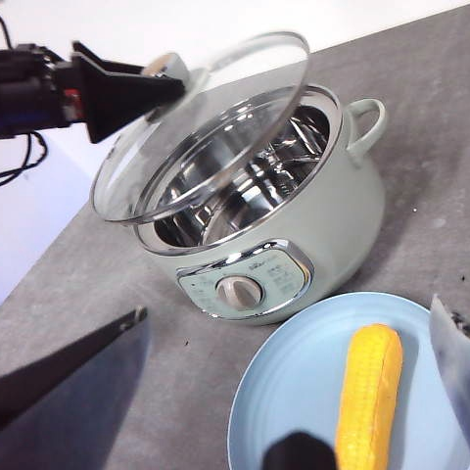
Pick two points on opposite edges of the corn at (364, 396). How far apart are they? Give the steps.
Actual span ≈ 4.1 cm
Edge pixels: (341, 394), (396, 401)
Apparent span = √((396 − 341)² + (401 − 394)²) = 55 px
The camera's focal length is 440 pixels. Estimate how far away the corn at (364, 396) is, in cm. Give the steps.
Depth = focal length × actual span / apparent span = 440 × 4.1 / 55 = 32.8 cm
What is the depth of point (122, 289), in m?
0.625
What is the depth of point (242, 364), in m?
0.434
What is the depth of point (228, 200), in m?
0.532
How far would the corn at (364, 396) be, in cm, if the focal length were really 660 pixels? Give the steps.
Depth = focal length × actual span / apparent span = 660 × 4.1 / 55 = 49.2 cm
